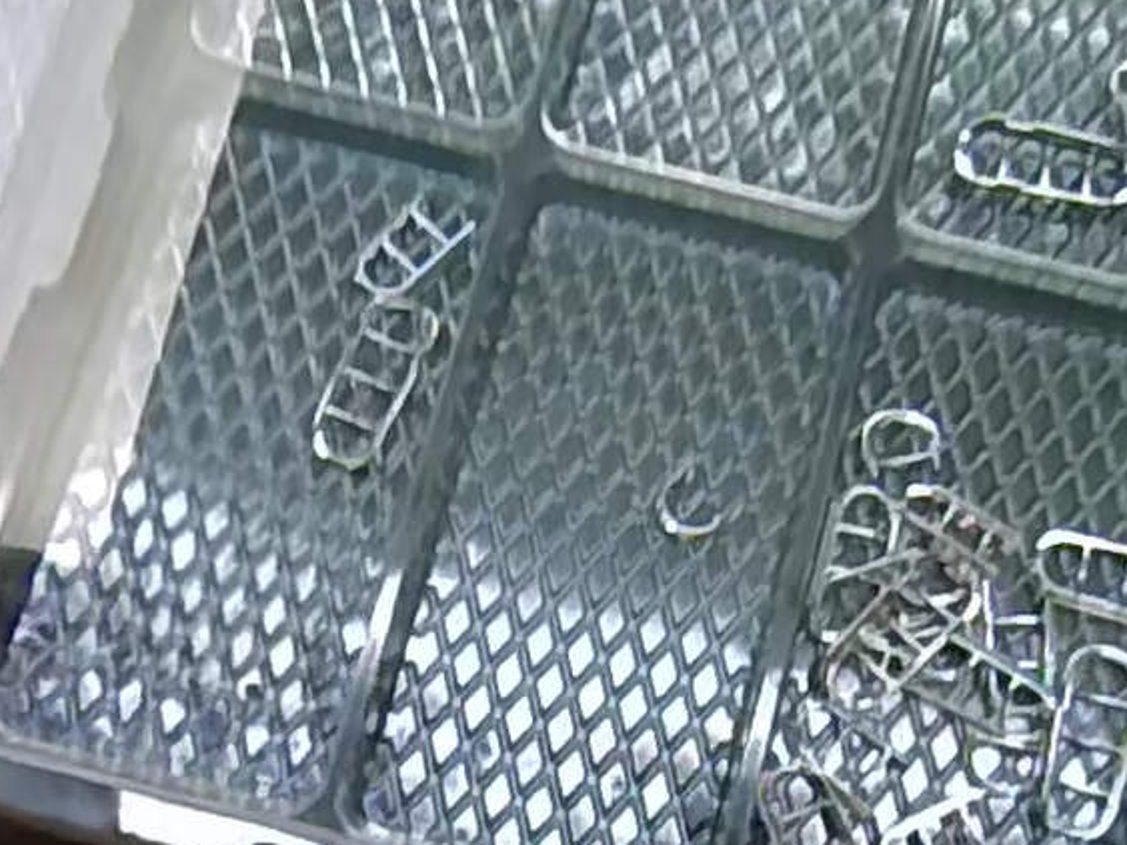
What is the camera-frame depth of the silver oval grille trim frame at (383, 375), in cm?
40.0
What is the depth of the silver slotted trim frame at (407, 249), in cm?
40.8
